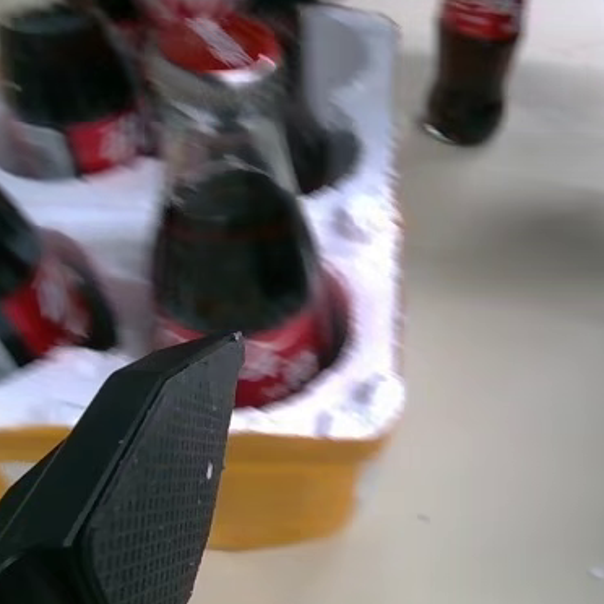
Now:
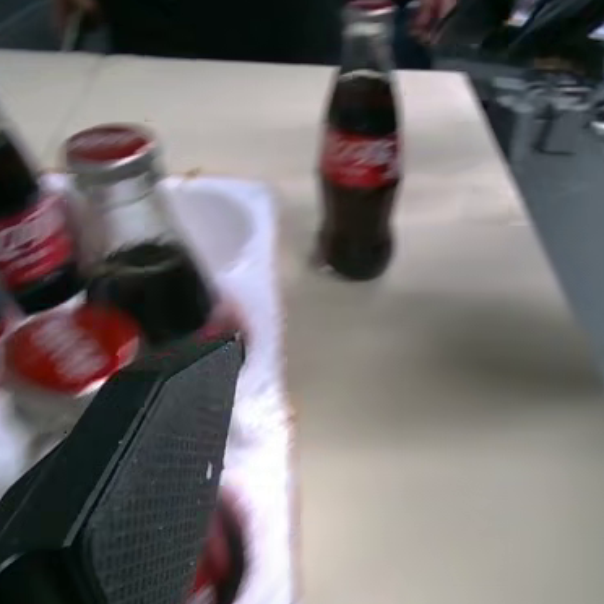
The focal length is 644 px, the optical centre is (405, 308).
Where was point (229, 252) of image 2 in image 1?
[345, 73]
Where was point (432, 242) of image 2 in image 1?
[542, 117]
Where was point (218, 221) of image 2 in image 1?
[336, 49]
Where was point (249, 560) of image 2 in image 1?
[352, 331]
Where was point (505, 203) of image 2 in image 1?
out of view
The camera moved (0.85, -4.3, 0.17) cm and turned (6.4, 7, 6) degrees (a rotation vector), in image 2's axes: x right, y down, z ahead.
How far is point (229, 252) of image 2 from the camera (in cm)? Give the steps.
Same point in image 1: (345, 73)
Lens distortion: small
Corrected for the turn = (345, 73) rotated by (-6.4, -7, -6) degrees = (247, 159)
Shift in y = 159 - 252 = -93 px
Pixels from centre = 159 - 308 = -149 px
Depth = (focal length × move down - pixels from centre × move ahead) / shift = (644 × (-4.3) - (-149) × 0.17) / (-93) = (-2769.2 - (-25.33)) / (-93) = -2743.87 / (-93) = 29.5 cm
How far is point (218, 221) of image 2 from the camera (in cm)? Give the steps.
Same point in image 1: (336, 49)
Lens distortion: small
Corrected for the turn = (336, 49) rotated by (-6.4, -7, -6) degrees = (236, 137)
Shift in y = 137 - 221 = -84 px
Pixels from centre = 137 - 308 = -171 px
Depth = (focal length × move down - pixels from centre × move ahead) / shift = (644 × (-4.3) - (-171) × 0.17) / (-84) = (-2769.2 - (-29.07)) / (-84) = -2740.13 / (-84) = 32.6 cm
